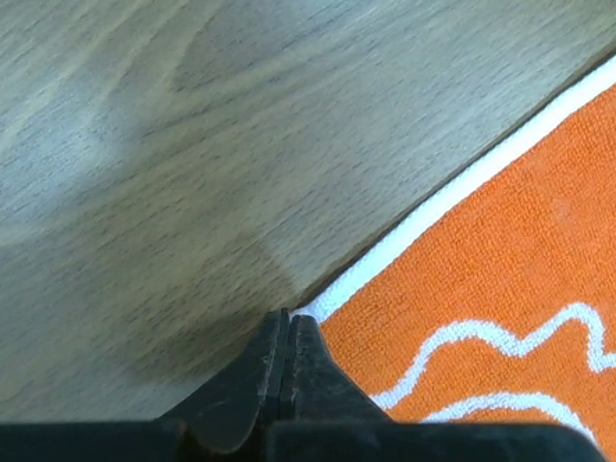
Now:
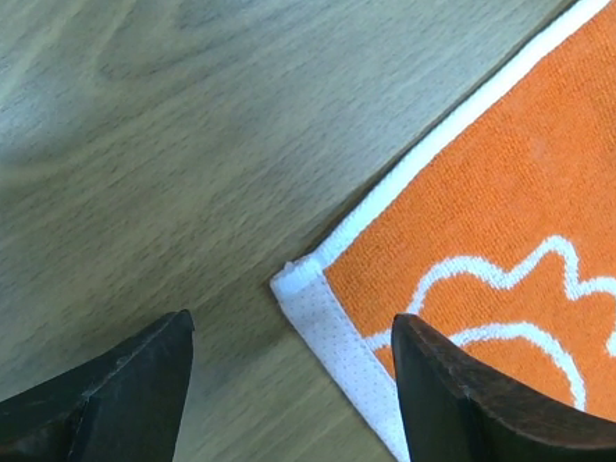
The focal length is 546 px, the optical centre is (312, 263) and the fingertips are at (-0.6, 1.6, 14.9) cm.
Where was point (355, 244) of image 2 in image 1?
[351, 301]
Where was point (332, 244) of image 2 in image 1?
[326, 300]
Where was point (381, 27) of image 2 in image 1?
[392, 89]
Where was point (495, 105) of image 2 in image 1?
[515, 162]
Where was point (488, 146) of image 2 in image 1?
[506, 206]
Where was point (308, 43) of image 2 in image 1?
[311, 106]
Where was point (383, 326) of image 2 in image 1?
[378, 388]
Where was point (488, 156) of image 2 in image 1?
[506, 216]
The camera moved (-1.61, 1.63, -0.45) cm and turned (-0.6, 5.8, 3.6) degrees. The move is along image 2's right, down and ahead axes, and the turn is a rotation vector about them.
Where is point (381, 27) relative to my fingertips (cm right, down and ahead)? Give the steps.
Match in image 1: (392, 89)
Lens distortion: small
With the camera's turn undone = (392, 89) rotated by (0.6, -5.8, -3.6) degrees = (325, 81)
Disparity in x = 325 - 381 = -56 px
Pixels from centre = 325 - 312 = 13 px
Depth = (focal length · move right - pixels from centre · move ahead) / disparity = (546 · (-1.61) - 13 · (-0.45)) / (-56) = (-879.06 - (-5.85)) / (-56) = -873.21 / (-56) = 15.6 cm
Right of the camera = (x - centre x) · depth / focal length = (381 - 312) · 15.6 / 546 = 2.0 cm
Down from the camera = (y - centre y) · depth / focal length = (27 - 263) · 15.6 / 546 = -6.7 cm
From the fingertips = (right, down, depth) - fingertips = (2.0, -6.7, 15.6) - (-0.6, 1.6, 14.9) = (2.6, -8.3, 0.7) cm
Between the fingers? no
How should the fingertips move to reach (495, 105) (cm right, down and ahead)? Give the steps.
Match in image 1: (515, 162)
Lens distortion: small
With the camera's turn undone = (515, 162) rotated by (0.6, -5.8, -3.6) degrees = (448, 149)
Disparity in x = 448 - 495 = -47 px
Pixels from centre = 448 - 312 = 136 px
Depth = (focal length · move right - pixels from centre · move ahead) / disparity = (546 · (-1.61) - 136 · (-0.45)) / (-47) = (-879.06 - (-61.2)) / (-47) = -817.86 / (-47) = 17.4 cm
Right of the camera = (x - centre x) · depth / focal length = (495 - 312) · 17.4 / 546 = 5.8 cm
Down from the camera = (y - centre y) · depth / focal length = (105 - 263) · 17.4 / 546 = -5.0 cm
From the fingertips = (right, down, depth) - fingertips = (5.8, -5.0, 17.4) - (-0.6, 1.6, 14.9) = (6.4, -6.6, 2.5) cm
Between the fingers? no
